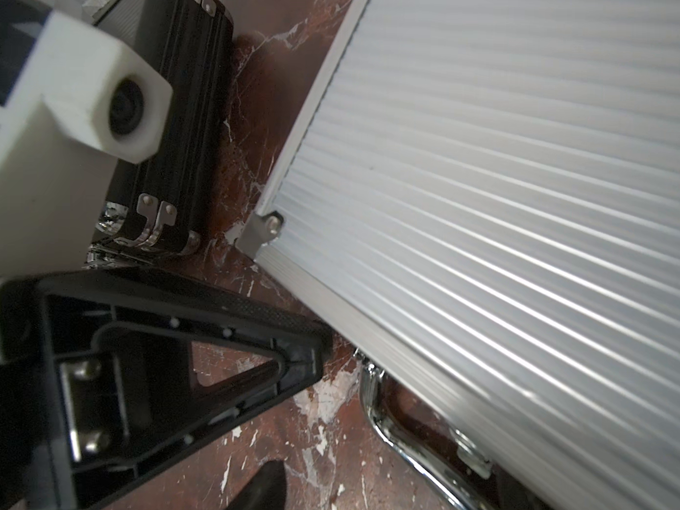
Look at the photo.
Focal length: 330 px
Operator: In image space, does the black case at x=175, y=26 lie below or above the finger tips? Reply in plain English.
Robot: In the picture, the black case at x=175, y=26 is above the finger tips.
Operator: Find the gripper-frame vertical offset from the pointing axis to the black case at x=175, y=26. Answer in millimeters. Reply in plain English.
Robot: The gripper's vertical error to the black case at x=175, y=26, expressed in its own frame, is 139 mm up.
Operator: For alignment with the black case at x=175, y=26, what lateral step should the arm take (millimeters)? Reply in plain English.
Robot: Taken left-right from the claw, the black case at x=175, y=26 is located 157 mm to the left.
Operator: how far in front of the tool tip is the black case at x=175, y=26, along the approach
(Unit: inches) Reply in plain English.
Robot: Measured along the approach axis, the fingertips are short of the black case at x=175, y=26 by 9.0 in.
